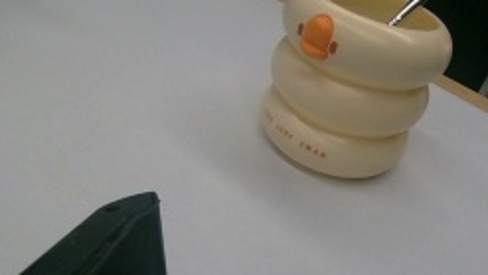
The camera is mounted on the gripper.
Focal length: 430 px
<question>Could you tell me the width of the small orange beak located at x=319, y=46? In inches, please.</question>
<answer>0.7</answer>
